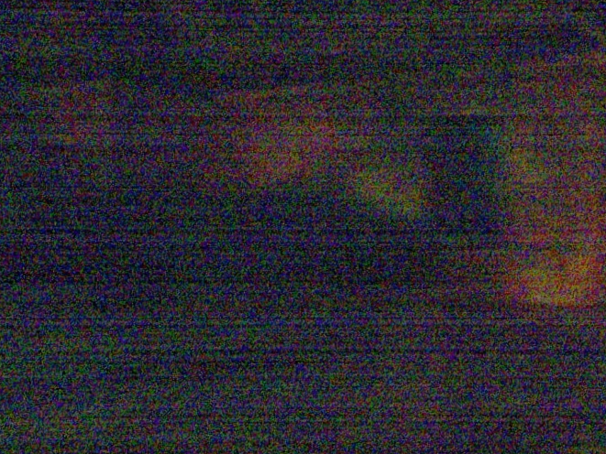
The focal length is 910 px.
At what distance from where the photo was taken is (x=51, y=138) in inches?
610

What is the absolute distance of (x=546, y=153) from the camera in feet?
40.9

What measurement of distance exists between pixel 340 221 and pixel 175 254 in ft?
6.94

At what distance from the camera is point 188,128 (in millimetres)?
15845

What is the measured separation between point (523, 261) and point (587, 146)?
176 centimetres

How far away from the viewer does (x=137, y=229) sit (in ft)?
39.6

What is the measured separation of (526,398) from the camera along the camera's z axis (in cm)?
680

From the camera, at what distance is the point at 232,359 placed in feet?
28.2

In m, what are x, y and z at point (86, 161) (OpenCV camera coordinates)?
(-3.41, -1.00, 14.82)

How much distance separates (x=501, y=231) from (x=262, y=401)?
273 inches

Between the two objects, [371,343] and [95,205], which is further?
[95,205]

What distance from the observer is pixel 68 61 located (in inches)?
592

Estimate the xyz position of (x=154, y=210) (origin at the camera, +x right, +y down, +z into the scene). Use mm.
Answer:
(-1942, -212, 12217)

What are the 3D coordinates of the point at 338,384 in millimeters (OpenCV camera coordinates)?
(302, 1258, 7459)

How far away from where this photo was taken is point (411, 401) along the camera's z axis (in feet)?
23.3

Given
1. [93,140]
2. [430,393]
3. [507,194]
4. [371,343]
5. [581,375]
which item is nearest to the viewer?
[430,393]

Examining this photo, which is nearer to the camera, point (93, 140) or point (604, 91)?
point (604, 91)

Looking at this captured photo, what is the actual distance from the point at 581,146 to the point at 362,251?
11.2ft

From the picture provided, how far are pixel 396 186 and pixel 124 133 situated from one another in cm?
434

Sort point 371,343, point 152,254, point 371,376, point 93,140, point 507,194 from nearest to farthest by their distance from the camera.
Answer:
point 371,376 < point 371,343 < point 152,254 < point 507,194 < point 93,140

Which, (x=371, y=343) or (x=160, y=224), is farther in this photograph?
(x=160, y=224)

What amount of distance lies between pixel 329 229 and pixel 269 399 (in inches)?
191

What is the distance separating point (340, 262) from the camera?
11452 millimetres
